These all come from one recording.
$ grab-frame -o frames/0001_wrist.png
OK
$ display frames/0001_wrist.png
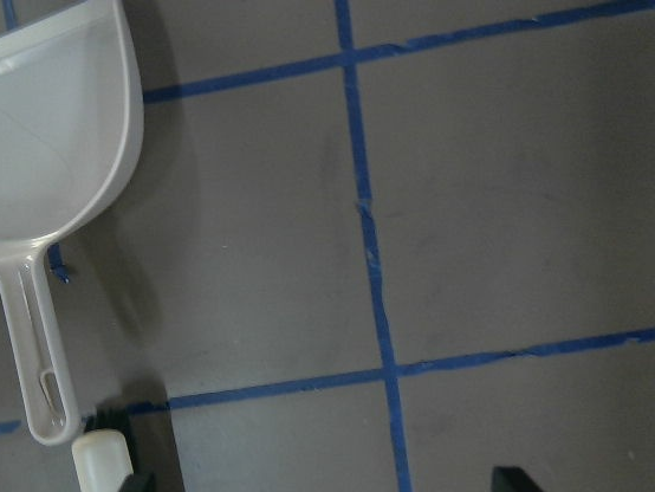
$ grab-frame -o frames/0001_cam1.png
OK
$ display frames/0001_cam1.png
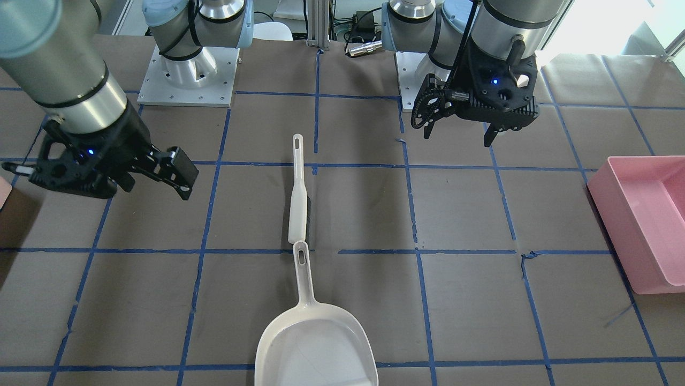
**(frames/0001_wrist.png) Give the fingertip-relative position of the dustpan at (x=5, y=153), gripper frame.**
left: 23.2 centimeters, then up: 13.7 centimeters, then forward: 29.0 centimeters

